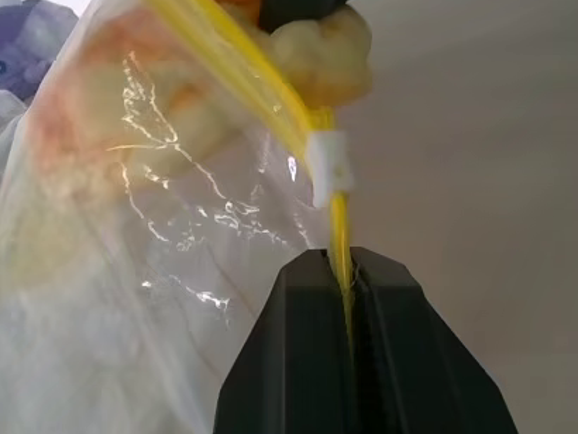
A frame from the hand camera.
depth of the point at column 26, row 52
In centimeters, please. Round it.

About 54 cm.

Does the yellow seal strip seen at column 233, row 42 fall at a range of less than 7 cm from the camera?

No.

What distance separates the point at column 113, row 131 from the camera (centimeters)? Round it.

About 14 cm.

